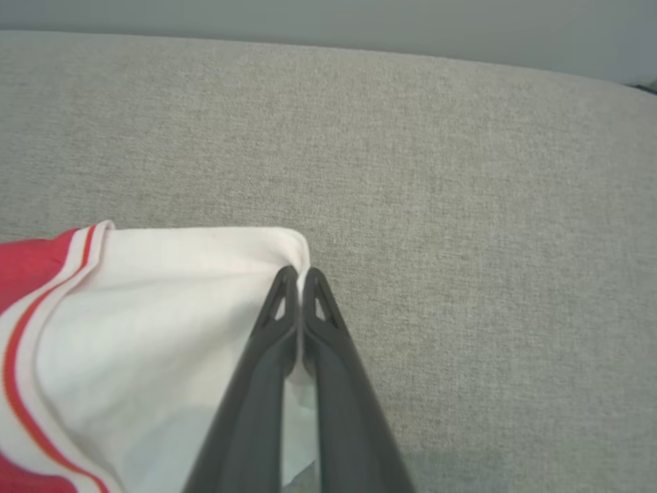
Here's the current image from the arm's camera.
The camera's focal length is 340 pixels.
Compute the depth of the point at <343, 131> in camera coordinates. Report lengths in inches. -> 7 in
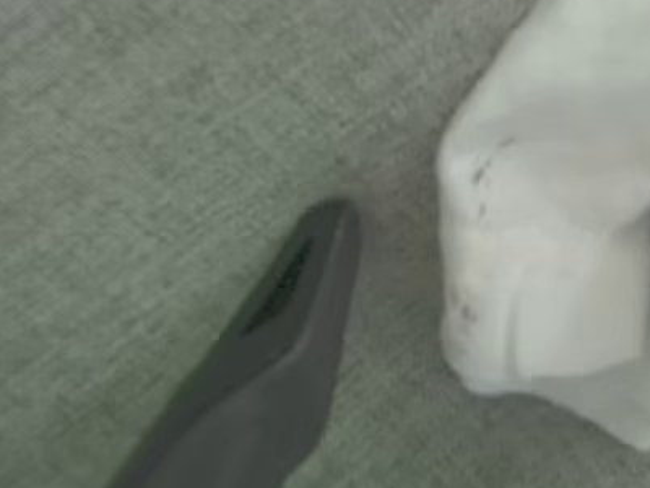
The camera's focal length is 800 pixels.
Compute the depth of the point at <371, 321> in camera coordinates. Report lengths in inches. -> 4 in
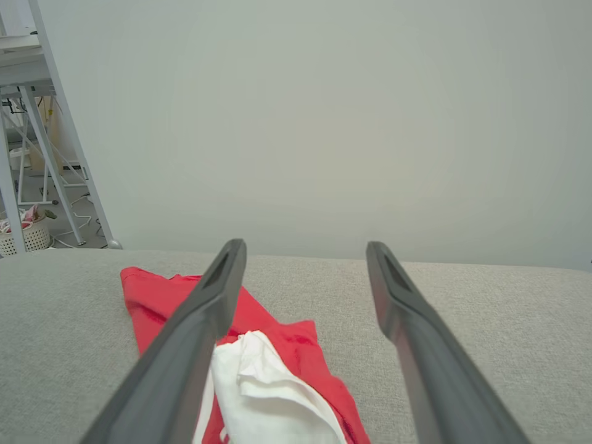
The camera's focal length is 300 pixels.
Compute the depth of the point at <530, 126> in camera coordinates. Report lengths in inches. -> 20 in
